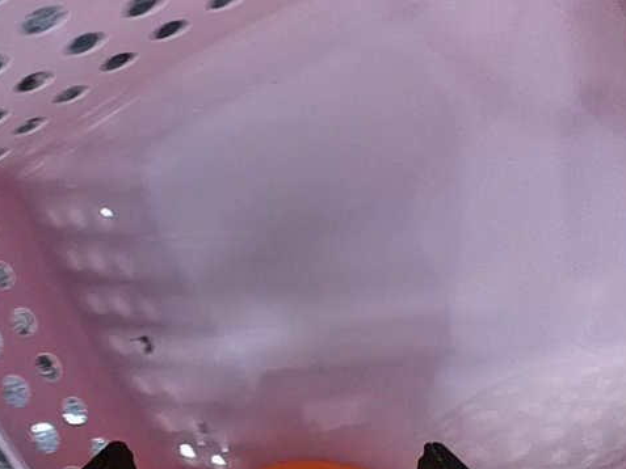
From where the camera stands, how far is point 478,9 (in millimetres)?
110

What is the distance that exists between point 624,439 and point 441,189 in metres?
0.120

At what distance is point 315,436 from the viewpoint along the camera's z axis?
12.9 cm

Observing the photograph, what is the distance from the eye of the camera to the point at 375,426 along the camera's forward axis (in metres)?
0.129

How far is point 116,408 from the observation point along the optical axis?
0.399 ft

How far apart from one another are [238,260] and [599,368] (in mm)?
122

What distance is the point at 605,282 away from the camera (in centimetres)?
12.0

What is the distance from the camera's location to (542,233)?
0.119 meters

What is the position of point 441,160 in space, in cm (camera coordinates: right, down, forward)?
(3.5, -2.0, 11.7)

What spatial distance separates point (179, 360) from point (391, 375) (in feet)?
0.208

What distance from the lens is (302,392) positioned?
12.7 cm

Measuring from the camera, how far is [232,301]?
12.4 centimetres

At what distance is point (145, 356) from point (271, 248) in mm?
52

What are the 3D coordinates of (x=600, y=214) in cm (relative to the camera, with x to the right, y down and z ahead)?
(8.7, -0.6, 11.7)

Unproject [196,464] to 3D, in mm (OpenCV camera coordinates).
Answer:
(-38, 76, 132)

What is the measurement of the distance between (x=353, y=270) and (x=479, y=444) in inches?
2.89

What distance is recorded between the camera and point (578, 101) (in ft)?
0.368
